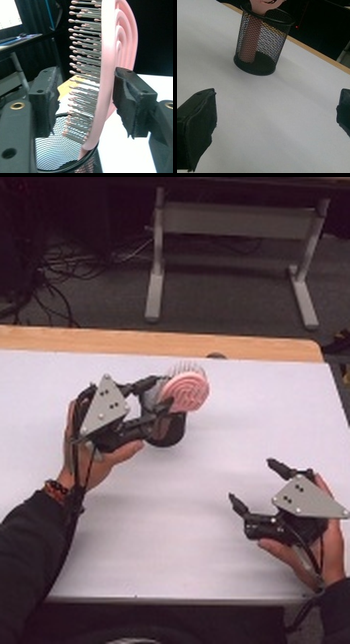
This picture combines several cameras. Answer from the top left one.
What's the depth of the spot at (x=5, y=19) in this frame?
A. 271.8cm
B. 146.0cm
B
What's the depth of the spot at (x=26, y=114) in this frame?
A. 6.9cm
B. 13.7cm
A
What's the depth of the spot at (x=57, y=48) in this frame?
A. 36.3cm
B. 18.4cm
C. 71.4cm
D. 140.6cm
D
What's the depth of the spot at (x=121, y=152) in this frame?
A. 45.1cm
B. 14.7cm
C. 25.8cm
C
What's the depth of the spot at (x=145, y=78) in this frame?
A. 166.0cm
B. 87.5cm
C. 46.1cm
C
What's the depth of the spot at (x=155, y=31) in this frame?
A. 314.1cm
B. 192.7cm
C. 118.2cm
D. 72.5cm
D
